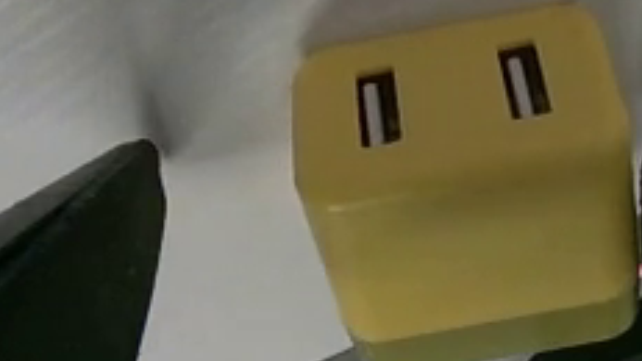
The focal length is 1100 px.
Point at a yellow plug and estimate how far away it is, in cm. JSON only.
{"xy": [465, 145], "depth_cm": 12.6}
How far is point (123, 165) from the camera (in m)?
0.134
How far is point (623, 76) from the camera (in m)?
0.153
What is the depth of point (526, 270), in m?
0.134
